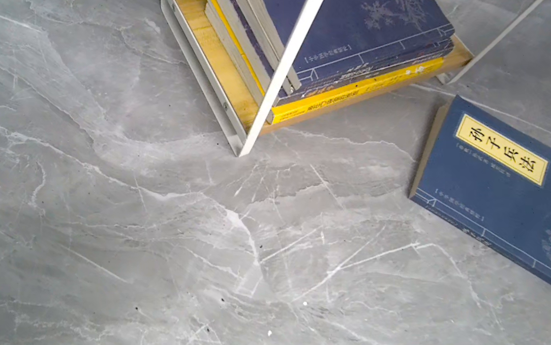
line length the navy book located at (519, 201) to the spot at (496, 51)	22.1cm
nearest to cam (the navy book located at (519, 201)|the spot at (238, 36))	the spot at (238, 36)
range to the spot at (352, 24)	33.8cm
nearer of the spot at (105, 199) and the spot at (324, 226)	the spot at (105, 199)
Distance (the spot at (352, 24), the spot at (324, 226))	16.9cm
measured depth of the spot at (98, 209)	26.7cm
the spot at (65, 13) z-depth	35.0cm
